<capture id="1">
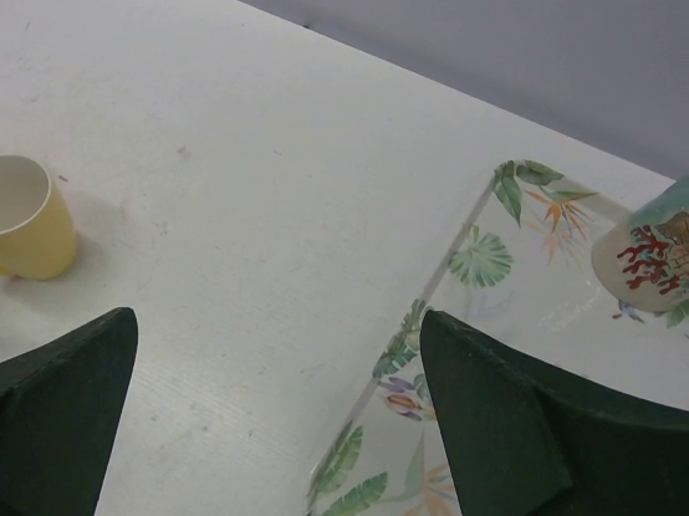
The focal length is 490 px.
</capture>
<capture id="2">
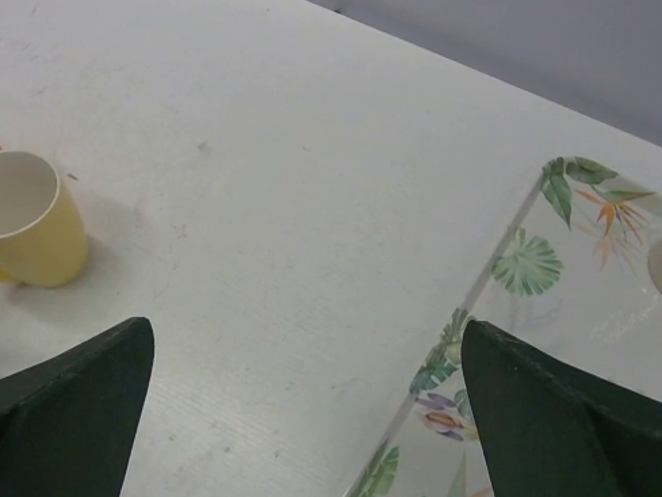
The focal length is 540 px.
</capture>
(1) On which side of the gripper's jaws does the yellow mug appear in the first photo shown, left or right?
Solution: left
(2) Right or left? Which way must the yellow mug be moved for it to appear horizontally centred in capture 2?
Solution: right
